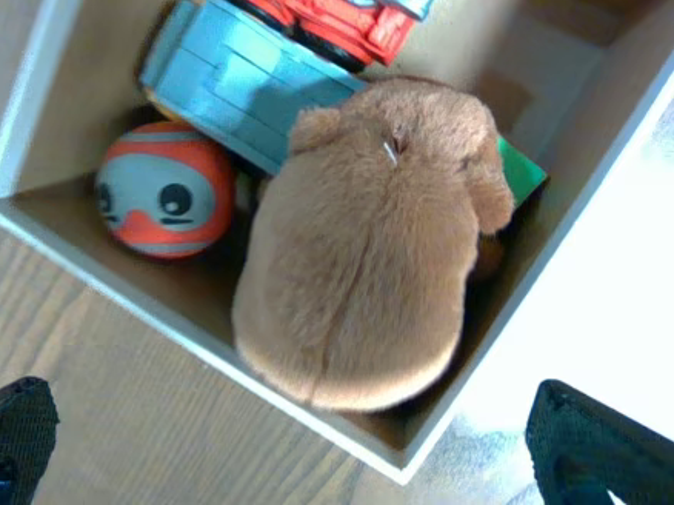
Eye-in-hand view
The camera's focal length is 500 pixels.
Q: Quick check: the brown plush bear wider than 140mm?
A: No
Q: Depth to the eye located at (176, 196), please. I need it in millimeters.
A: About 198mm
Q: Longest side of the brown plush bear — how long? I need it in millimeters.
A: About 103mm
